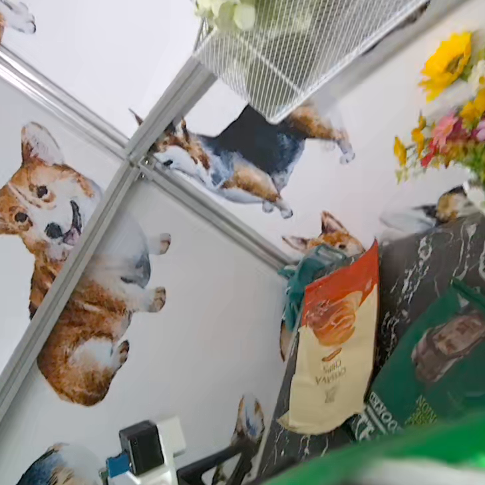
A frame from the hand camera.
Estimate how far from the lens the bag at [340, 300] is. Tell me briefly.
From the lens, the bag at [340, 300] is about 31.2 inches away.

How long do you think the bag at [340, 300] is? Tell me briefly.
The actual length of the bag at [340, 300] is close to 11.4 inches.

